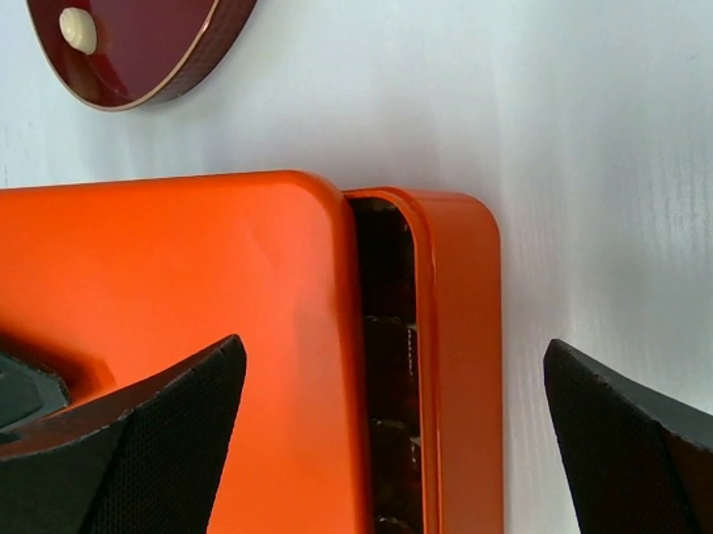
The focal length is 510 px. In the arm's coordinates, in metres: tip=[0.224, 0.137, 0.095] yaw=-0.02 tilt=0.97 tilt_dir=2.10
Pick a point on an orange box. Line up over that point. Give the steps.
Orange box: at (110, 279)
Where the gripper would land: (454, 336)
Error right in the image ~ -0.114 m
Error up in the image ~ 0.017 m
Image right, in the arm's axes = (cos(yaw), sin(yaw)) = (cos(-0.02), sin(-0.02)) = (1.000, -0.020)
Image up, in the arm's axes = (-sin(yaw), cos(yaw)) = (0.020, 1.000)
Move = error right * image right + error up * image up = -0.114 * (1.000, -0.020) + 0.017 * (0.020, 1.000) = (-0.114, 0.019) m
New position = tip + move = (0.224, 0.137) + (-0.114, 0.019) = (0.110, 0.156) m
Distance to move = sqrt((-0.114)**2 + 0.019**2) = 0.116 m
Already lined up (within 0.02 m)? 0.116 >= 0.02, so no
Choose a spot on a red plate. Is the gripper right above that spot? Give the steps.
Red plate: at (166, 29)
Where the gripper would land: (454, 336)
Error right in the image ~ -0.240 m
Error up in the image ~ 0.169 m
Image right, in the arm's axes = (cos(yaw), sin(yaw)) = (cos(-0.02), sin(-0.02)) = (1.000, -0.020)
Image up, in the arm's axes = (-sin(yaw), cos(yaw)) = (0.020, 1.000)
Move = error right * image right + error up * image up = -0.240 * (1.000, -0.020) + 0.169 * (0.020, 1.000) = (-0.237, 0.174) m
New position = tip + move = (0.224, 0.137) + (-0.237, 0.174) = (-0.013, 0.311) m
Distance to move = sqrt((-0.237)**2 + 0.174**2) = 0.294 m
Lined up (within 0.02 m)? 0.294 >= 0.02, so no
